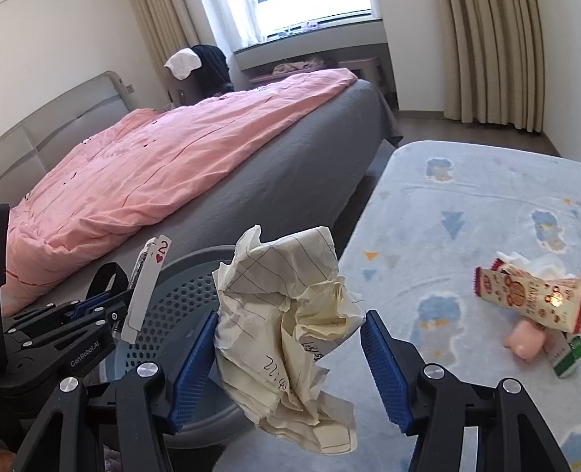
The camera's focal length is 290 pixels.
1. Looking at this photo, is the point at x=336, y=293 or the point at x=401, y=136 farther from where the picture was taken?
The point at x=401, y=136
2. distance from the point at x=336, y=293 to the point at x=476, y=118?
1986 millimeters
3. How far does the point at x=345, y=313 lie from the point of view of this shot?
100 millimeters
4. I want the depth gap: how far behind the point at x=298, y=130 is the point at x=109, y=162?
295 millimeters
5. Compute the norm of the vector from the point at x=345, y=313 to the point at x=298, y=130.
649 millimeters
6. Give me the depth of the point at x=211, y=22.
1934 millimeters
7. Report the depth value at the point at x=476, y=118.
1463 millimeters
